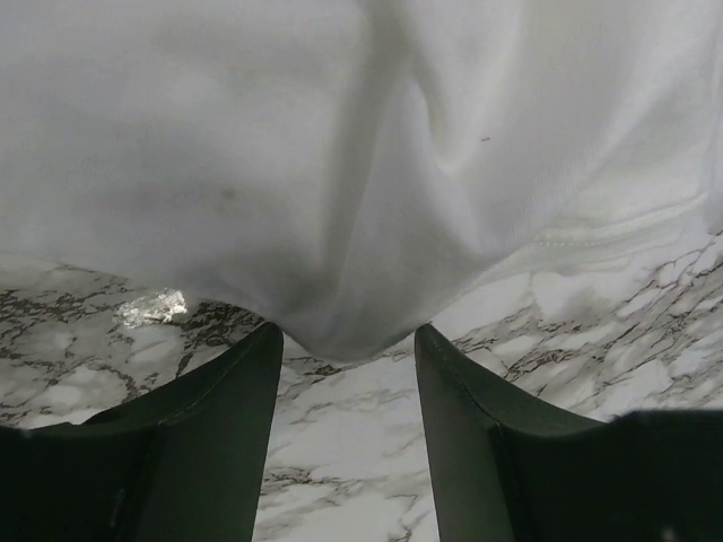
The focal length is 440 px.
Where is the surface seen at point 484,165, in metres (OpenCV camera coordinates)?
(0.023, -0.021, 0.085)

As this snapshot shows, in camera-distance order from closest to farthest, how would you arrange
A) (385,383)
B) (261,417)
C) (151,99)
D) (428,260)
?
(151,99), (428,260), (261,417), (385,383)

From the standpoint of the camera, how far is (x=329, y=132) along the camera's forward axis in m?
0.082

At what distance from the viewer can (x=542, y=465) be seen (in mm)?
47

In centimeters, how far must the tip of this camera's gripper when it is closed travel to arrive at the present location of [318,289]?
4.8

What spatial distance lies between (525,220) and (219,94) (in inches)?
2.37

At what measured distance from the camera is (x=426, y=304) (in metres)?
0.106

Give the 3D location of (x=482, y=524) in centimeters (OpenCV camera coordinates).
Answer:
(1.8, 3.9, 6.8)

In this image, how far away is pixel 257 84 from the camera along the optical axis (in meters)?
0.074

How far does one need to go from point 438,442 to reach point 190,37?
91mm

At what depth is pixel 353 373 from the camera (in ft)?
0.602

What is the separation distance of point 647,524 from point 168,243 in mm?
87

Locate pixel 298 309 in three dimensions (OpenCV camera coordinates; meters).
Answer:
(-0.016, 0.008, 0.111)

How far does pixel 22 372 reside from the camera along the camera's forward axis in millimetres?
146

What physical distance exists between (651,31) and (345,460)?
18.9 centimetres

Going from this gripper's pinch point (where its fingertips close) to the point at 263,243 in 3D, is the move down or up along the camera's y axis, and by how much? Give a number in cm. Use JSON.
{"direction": "up", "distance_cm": 2.6}

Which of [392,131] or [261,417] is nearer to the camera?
[392,131]

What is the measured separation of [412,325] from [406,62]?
0.216 ft

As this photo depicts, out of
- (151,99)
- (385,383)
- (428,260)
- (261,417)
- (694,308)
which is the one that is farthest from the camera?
(694,308)

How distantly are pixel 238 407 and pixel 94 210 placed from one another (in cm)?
5.0

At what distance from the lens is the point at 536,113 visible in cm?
8.2

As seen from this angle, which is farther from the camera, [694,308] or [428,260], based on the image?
[694,308]

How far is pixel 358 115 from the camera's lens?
0.264 ft

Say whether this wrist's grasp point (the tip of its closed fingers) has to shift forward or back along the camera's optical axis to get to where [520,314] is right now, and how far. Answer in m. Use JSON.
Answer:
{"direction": "forward", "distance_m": 0.046}

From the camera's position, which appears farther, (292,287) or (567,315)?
(567,315)

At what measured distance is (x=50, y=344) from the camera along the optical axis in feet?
0.476

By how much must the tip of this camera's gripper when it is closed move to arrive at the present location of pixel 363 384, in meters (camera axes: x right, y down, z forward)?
(0.006, 0.027, 0.038)
